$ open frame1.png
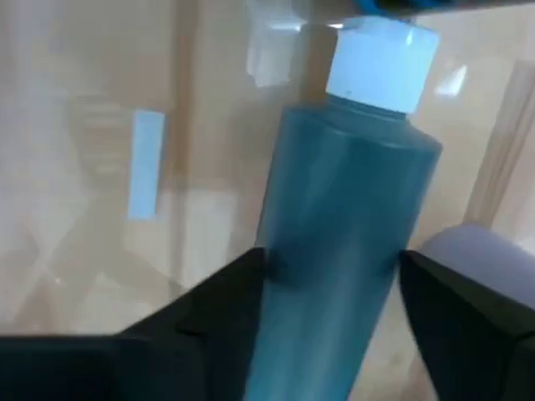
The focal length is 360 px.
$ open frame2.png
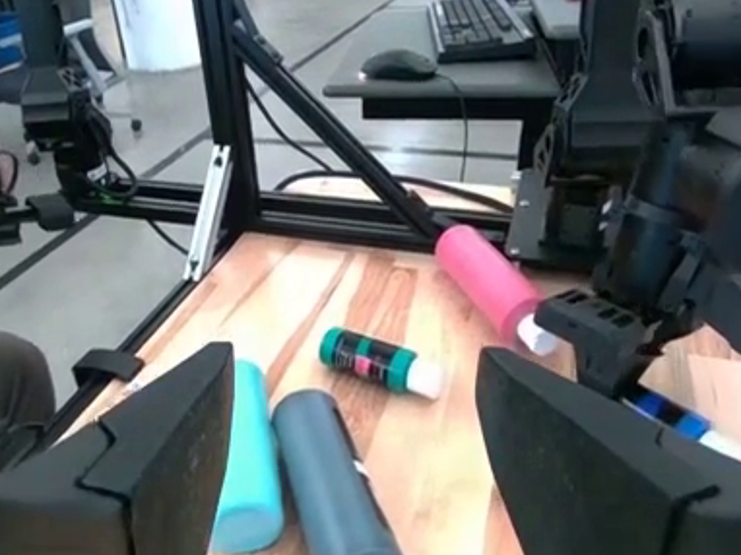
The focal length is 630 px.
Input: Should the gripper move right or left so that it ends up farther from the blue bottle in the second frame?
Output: Right.
